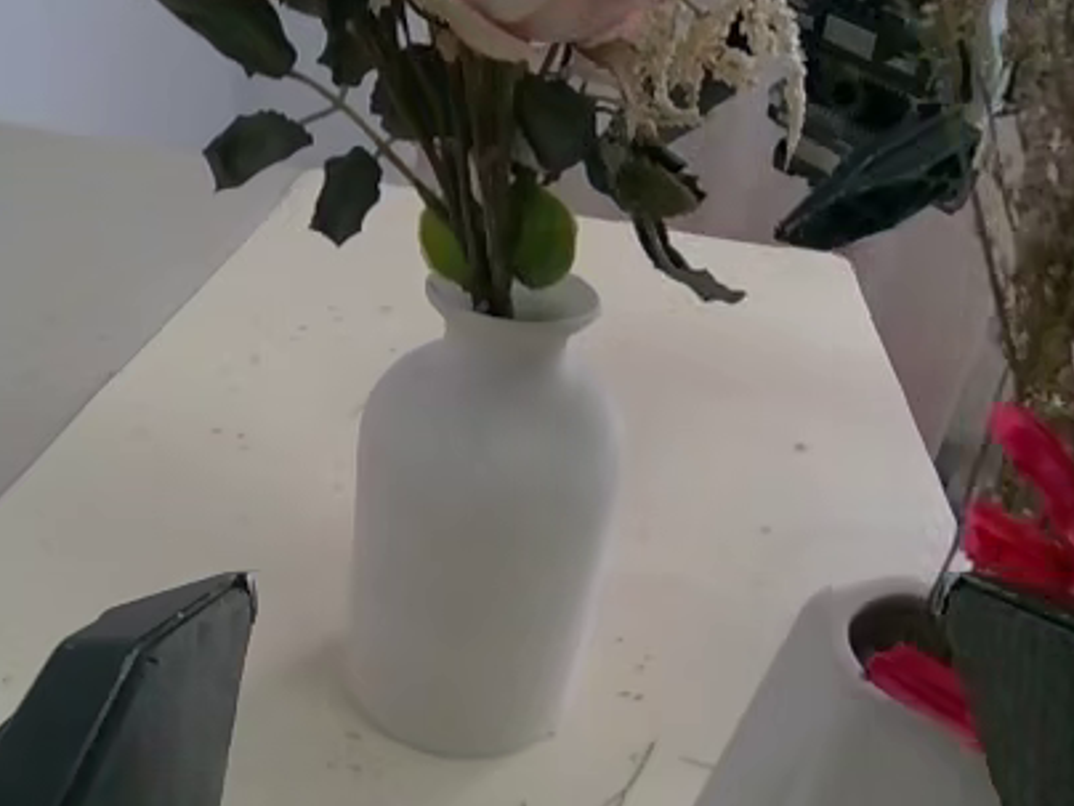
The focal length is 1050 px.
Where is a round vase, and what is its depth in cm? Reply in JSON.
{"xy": [487, 456], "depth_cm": 26.5}
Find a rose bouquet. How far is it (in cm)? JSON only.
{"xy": [535, 35], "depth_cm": 18.3}
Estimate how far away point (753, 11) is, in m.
0.22
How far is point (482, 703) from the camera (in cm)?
30.8
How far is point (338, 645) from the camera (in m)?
0.35
